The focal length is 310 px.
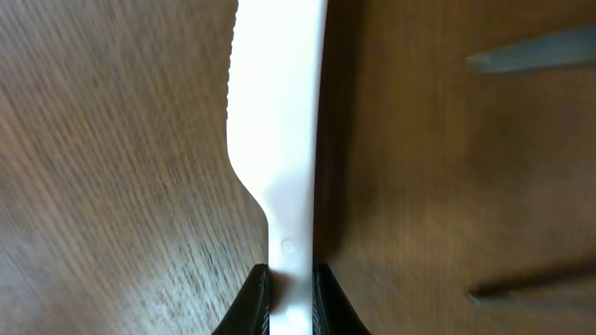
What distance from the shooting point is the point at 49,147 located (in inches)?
3.43

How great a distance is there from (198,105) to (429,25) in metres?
0.06

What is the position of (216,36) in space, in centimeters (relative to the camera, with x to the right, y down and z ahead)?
(-2.0, -3.3, 7.8)

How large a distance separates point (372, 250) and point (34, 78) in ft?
0.35

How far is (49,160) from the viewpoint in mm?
88

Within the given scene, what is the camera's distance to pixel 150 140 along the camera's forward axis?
0.09 m

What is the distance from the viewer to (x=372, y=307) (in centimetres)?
11.1

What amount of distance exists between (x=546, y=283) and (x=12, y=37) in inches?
6.92

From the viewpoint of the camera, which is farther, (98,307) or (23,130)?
(98,307)

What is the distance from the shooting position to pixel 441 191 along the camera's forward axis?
0.310 ft

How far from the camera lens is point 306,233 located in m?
0.09

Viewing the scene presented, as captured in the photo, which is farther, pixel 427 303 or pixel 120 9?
pixel 427 303

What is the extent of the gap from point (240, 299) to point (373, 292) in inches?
2.21

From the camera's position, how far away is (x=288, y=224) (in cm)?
8.8

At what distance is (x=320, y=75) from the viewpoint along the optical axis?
7.5 centimetres

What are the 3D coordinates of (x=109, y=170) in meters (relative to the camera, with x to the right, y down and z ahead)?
(-0.055, 0.001, 0.090)

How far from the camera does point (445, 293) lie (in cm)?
10.9

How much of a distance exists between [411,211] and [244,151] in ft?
0.18

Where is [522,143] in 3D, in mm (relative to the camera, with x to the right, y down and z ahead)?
(64, -7, 89)

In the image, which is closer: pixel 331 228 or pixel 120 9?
pixel 120 9

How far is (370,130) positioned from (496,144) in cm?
3.7
